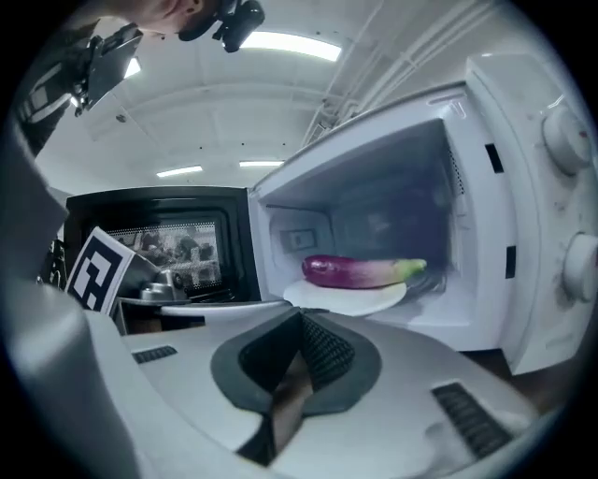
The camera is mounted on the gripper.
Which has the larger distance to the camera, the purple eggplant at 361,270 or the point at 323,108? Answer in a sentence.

For the purple eggplant at 361,270 versus the point at 323,108, the deeper object is the point at 323,108.

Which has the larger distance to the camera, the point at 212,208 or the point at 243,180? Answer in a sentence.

For the point at 212,208 versus the point at 243,180, the deeper object is the point at 243,180.

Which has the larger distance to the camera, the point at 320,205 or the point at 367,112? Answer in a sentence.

For the point at 320,205 versus the point at 367,112, the deeper object is the point at 320,205.

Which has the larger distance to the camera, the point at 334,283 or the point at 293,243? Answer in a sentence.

For the point at 334,283 versus the point at 293,243, the deeper object is the point at 293,243.

